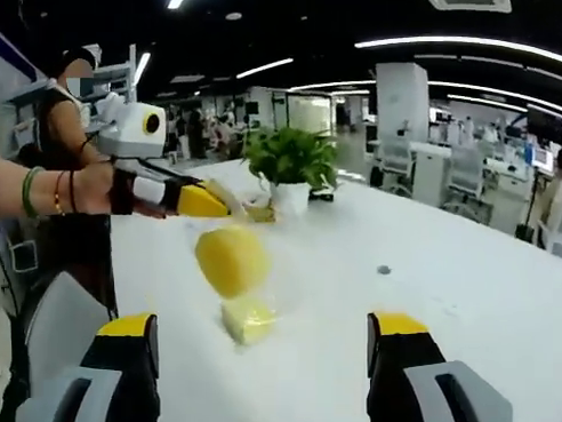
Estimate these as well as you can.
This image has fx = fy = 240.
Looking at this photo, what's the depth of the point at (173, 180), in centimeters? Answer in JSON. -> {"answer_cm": 22.4}
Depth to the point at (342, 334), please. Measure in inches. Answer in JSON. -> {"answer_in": 15.6}
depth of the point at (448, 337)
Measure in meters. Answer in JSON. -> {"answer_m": 0.340}
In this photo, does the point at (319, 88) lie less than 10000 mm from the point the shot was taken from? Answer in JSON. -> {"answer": true}
